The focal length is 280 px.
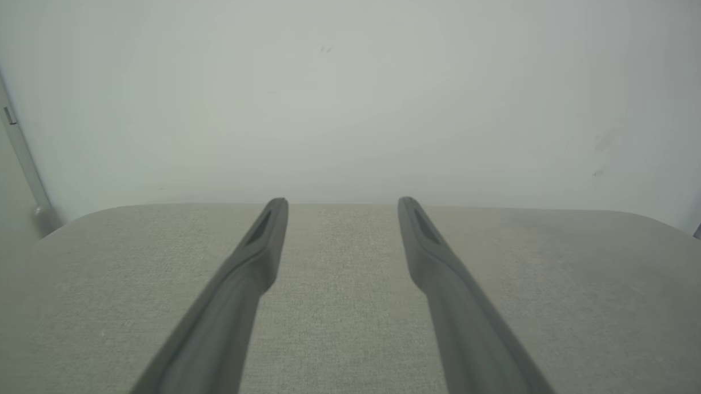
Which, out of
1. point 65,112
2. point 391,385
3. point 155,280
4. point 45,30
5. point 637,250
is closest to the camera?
point 391,385

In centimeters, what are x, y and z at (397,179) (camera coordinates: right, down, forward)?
(11.7, -4.5, 69.0)

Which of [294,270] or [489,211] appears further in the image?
[489,211]

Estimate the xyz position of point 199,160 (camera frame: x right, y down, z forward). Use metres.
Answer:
(-0.342, -0.084, 0.635)

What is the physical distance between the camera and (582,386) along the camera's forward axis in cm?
22.1

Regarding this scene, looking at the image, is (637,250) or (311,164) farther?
(311,164)

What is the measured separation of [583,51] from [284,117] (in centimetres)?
68.4

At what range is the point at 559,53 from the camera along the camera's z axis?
0.593 meters

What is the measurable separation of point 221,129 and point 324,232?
376 mm

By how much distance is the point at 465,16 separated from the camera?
54.6 centimetres

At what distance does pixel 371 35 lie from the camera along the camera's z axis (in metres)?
0.549

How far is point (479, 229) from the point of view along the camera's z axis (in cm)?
43.3

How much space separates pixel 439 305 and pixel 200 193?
71.2cm

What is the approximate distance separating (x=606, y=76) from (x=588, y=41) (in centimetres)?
10.3

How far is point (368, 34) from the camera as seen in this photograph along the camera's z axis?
0.548 meters

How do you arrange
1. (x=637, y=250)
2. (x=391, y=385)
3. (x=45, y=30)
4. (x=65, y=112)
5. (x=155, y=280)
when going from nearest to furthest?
1. (x=391, y=385)
2. (x=155, y=280)
3. (x=637, y=250)
4. (x=45, y=30)
5. (x=65, y=112)

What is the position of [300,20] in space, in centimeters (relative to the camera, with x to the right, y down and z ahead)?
(-9.6, -34.3, 52.8)

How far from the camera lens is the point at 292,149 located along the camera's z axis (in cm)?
63.7

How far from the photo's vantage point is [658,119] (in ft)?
2.238

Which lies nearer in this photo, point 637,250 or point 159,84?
point 637,250

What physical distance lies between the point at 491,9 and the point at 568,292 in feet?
1.791

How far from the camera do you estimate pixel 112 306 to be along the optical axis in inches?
10.42

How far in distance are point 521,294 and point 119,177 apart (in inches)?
31.97
